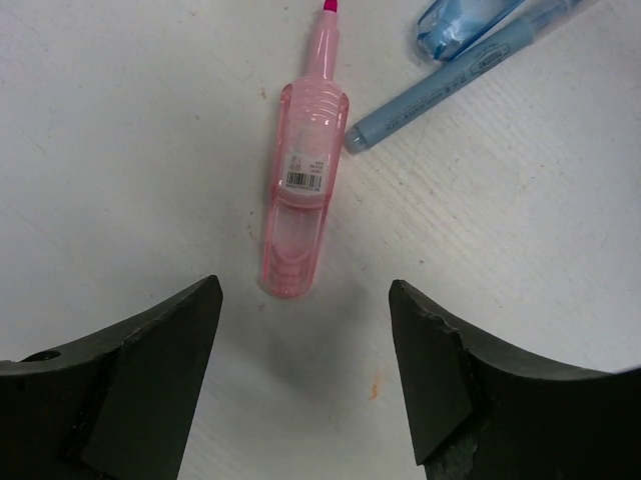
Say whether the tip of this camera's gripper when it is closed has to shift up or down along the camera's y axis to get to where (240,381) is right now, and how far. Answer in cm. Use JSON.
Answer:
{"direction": "down", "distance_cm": 4.5}

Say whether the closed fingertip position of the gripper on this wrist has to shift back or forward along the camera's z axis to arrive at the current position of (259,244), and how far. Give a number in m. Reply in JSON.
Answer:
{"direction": "forward", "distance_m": 0.019}

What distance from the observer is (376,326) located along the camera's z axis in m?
0.175

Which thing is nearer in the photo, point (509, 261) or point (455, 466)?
point (455, 466)

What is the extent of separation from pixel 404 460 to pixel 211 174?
0.159m

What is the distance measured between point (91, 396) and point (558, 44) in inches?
7.73

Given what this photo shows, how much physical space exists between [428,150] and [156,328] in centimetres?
12.5

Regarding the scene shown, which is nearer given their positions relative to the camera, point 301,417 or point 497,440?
point 497,440

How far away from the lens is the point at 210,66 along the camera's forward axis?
0.515ft

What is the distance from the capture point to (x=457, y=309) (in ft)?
0.572

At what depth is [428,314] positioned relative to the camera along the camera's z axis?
106mm

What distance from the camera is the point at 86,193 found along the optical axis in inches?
6.45

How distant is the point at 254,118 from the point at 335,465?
0.162 metres

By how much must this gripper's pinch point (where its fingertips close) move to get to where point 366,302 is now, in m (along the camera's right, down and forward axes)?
(0.026, 0.008, 0.023)

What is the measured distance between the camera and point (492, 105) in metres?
0.161

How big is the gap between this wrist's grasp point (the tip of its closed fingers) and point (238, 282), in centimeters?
3.6

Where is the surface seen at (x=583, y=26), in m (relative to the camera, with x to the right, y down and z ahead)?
(0.106, -0.089, 0.157)

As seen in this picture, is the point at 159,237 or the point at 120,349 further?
the point at 159,237

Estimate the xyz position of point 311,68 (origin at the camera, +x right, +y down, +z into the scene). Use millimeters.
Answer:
(-4, -71, 155)

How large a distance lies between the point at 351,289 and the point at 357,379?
0.139 ft

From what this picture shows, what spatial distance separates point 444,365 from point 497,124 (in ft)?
0.383

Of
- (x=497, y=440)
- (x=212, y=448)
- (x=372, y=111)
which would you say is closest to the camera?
(x=497, y=440)

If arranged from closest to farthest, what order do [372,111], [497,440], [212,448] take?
[497,440] → [372,111] → [212,448]

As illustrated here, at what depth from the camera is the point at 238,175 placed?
164 millimetres

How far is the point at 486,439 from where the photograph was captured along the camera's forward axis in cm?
6.7

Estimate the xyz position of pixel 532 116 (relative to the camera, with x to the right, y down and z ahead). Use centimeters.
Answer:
(8.8, -5.4, 16.2)

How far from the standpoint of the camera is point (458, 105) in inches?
6.34
